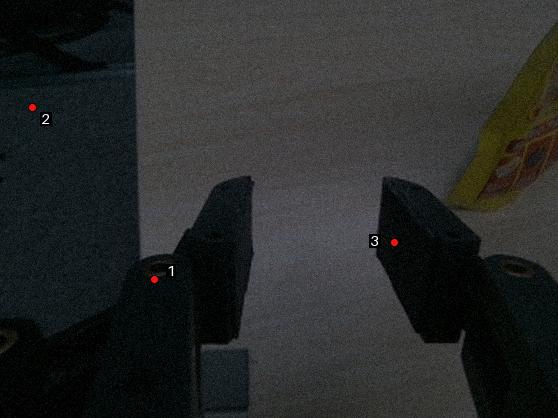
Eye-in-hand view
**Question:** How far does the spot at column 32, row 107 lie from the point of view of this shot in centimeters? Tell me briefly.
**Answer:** That's 120.3 cm.

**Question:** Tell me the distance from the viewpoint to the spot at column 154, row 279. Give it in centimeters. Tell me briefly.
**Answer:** It's roughly 7.1 cm from the lens.

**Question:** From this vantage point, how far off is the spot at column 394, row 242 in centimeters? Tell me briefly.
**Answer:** Looks like 10.0 cm.

